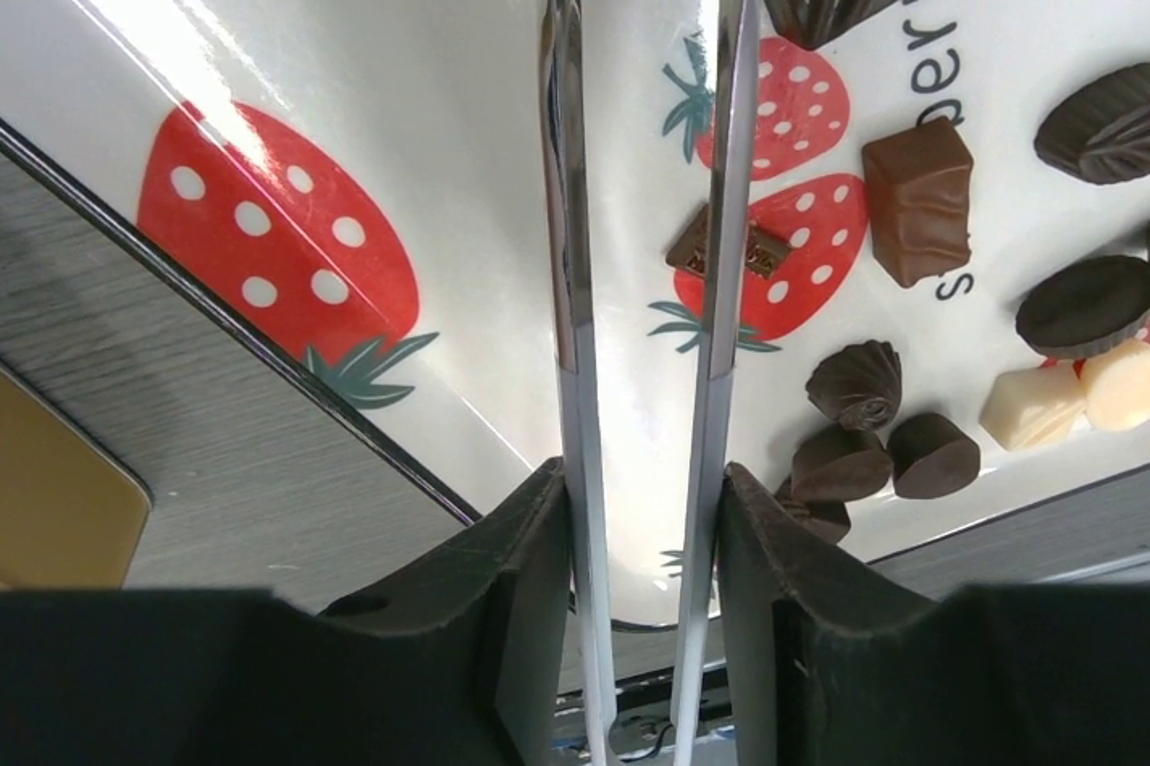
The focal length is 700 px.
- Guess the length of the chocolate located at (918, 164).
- 36 mm
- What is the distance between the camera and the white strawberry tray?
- 153 mm
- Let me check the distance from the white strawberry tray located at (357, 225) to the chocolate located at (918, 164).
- 125 mm
